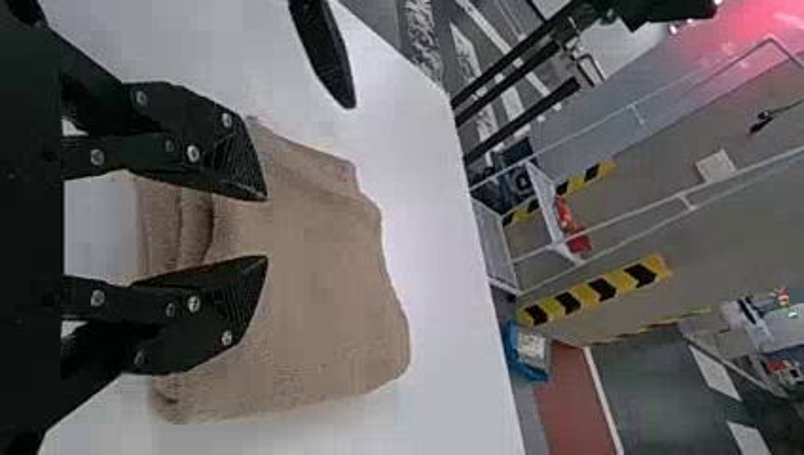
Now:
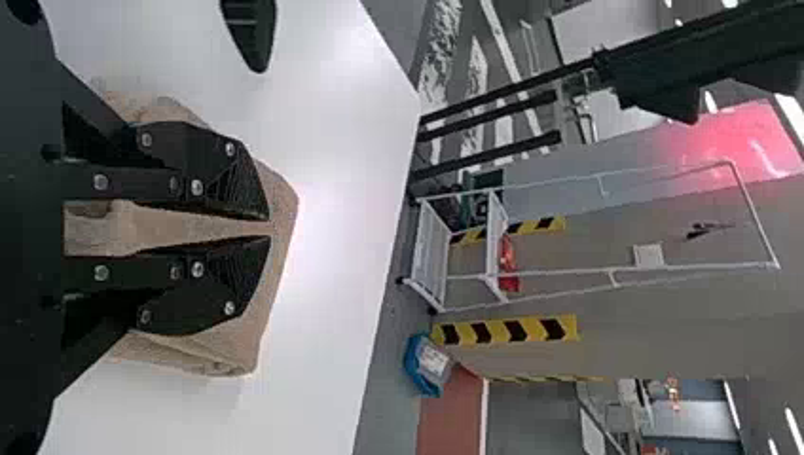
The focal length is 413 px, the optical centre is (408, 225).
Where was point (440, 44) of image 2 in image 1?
[422, 42]
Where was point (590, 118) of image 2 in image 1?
[591, 57]
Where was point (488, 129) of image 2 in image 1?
[497, 106]
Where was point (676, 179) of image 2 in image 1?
[717, 77]
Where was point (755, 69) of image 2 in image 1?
out of view
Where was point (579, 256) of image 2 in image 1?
[641, 193]
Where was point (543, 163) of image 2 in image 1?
[564, 117]
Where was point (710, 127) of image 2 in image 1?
[735, 11]
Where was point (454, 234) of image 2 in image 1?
[503, 216]
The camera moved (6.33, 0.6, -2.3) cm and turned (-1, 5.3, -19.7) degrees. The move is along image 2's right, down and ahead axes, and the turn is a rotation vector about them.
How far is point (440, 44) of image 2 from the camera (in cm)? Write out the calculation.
In image 1: (422, 42)
Lens distortion: small
Corrected for the turn = (422, 42) rotated by (1, -5.3, 19.7) degrees = (447, 44)
Disparity in x = 447 - 440 = 7 px, too small to triangulate
Estimated depth: about 335.2 cm
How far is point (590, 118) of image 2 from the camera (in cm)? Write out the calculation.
In image 1: (591, 57)
Lens distortion: small
Corrected for the turn = (591, 57) rotated by (1, -5.3, 19.7) degrees = (593, 119)
Disparity in x = 593 - 590 = 3 px, too small to triangulate
Estimated depth: about 946.6 cm
